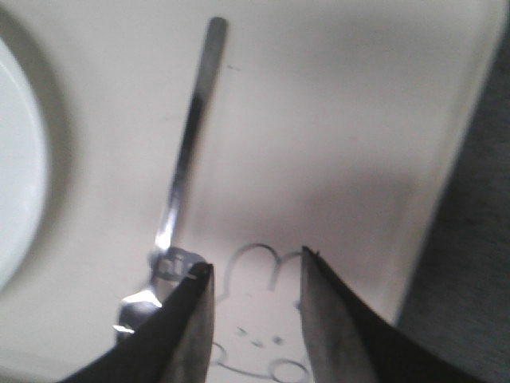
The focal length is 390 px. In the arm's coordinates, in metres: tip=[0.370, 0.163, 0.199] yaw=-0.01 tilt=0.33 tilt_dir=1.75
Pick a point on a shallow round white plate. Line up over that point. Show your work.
Shallow round white plate: pixel (24, 159)
Going straight down, the gripper lands at: (271, 238)
Gap right in the picture ≈ -0.121 m
Gap up in the picture ≈ 0.043 m
Picture right, in the arm's axes = (cos(yaw), sin(yaw)) = (cos(-0.01), sin(-0.01)) = (1.000, -0.010)
Picture up, in the arm's axes = (-sin(yaw), cos(yaw)) = (0.010, 1.000)
Move = gap right * picture right + gap up * picture up = -0.121 * (1.000, -0.010) + 0.043 * (0.010, 1.000) = (-0.121, 0.044) m
Target = tip + move = (0.370, 0.163) + (-0.121, 0.044) = (0.249, 0.207) m
Distance to move = sqrt((-0.121)^2 + 0.044^2) = 0.129 m
Lined up to begin with (within 0.02 m)? 0.129 >= 0.02, so no
